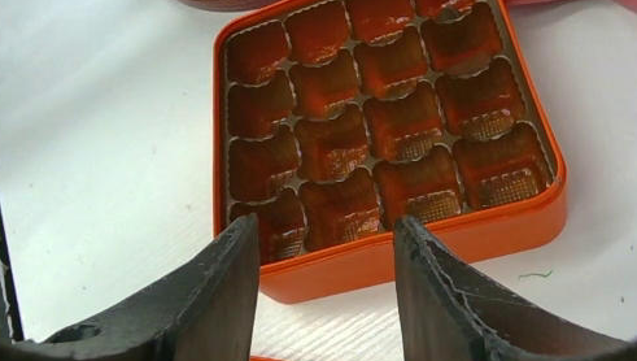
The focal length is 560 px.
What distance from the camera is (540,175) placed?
28.7 centimetres

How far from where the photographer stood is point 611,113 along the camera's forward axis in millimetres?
313

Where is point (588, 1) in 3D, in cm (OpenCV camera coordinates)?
(17.3, -11.4, 34.9)

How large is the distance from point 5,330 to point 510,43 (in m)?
0.39

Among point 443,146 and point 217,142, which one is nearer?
point 443,146

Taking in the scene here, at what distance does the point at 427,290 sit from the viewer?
0.311ft

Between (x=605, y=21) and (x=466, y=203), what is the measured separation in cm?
15.2

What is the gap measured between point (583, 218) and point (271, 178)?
0.18m

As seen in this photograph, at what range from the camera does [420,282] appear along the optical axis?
0.329 ft

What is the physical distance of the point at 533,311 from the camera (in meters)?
0.09

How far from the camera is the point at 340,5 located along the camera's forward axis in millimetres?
360

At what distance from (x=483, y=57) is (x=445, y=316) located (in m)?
0.28

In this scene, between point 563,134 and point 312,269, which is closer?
point 312,269

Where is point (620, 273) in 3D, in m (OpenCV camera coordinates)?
(0.152, 0.046, 0.278)

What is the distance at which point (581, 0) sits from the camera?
0.35 m

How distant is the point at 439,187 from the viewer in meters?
0.32

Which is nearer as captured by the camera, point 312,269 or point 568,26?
point 312,269

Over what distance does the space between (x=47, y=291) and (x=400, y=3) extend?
0.32 meters

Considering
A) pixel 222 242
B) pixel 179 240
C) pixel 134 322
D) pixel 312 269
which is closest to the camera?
pixel 134 322

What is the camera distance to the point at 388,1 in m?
0.36

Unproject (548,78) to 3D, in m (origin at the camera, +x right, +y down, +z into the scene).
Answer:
(0.141, -0.062, 0.337)

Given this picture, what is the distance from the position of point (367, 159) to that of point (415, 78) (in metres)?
0.07

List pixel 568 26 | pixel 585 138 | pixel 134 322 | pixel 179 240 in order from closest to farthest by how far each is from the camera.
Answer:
pixel 134 322 → pixel 585 138 → pixel 568 26 → pixel 179 240
